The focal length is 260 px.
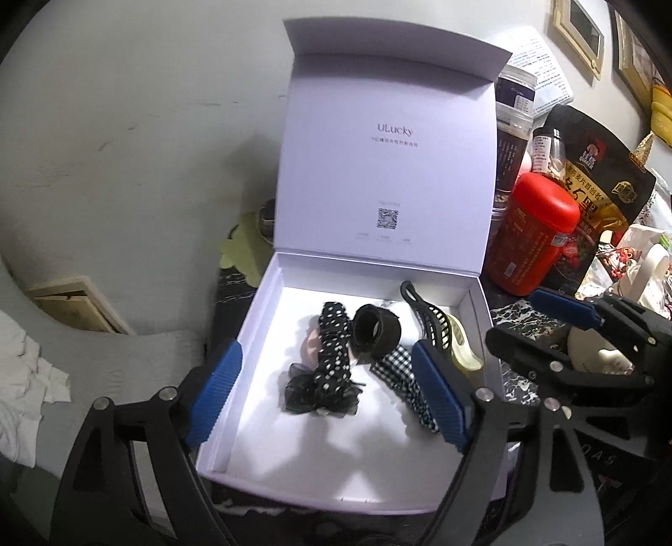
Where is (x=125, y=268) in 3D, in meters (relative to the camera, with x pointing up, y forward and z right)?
(0.002, 0.442, -0.445)

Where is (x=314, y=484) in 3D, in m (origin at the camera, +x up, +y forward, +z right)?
(-0.176, 0.156, -0.011)

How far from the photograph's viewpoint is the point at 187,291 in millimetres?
515

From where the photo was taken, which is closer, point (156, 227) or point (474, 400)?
point (474, 400)

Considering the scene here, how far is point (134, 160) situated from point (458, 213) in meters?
0.459

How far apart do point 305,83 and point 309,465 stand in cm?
35.9

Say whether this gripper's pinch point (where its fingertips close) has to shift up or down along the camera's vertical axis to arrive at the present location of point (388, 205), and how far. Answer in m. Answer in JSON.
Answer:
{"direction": "up", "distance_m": 0.096}

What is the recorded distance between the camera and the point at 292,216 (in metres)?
0.253

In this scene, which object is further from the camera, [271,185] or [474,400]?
[271,185]

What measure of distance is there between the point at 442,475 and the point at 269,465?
15.0cm

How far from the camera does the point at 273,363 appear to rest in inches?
9.24

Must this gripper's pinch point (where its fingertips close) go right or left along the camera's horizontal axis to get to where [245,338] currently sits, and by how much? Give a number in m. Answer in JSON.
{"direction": "left", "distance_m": 0.068}

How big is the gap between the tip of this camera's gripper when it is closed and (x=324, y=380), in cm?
7.2

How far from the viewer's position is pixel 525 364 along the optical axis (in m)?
0.090

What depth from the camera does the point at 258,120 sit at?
308 millimetres

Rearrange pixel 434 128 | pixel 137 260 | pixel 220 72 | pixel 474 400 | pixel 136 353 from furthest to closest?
pixel 136 353
pixel 137 260
pixel 220 72
pixel 434 128
pixel 474 400

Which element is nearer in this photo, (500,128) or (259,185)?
(500,128)

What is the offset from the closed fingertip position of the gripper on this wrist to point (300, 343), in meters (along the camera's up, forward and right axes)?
(-0.040, 0.122, -0.027)

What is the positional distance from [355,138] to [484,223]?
0.155 m

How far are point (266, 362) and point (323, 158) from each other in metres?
0.205

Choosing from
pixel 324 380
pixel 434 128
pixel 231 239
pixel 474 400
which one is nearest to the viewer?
pixel 474 400

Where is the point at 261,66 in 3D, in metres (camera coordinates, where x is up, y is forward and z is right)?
(0.266, 0.253, -0.086)

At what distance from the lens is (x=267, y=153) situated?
1.134ft

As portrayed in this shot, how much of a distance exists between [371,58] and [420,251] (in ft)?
0.701

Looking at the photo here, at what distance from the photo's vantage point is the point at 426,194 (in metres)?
0.228

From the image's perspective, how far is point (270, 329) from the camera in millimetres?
261

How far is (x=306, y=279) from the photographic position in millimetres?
284
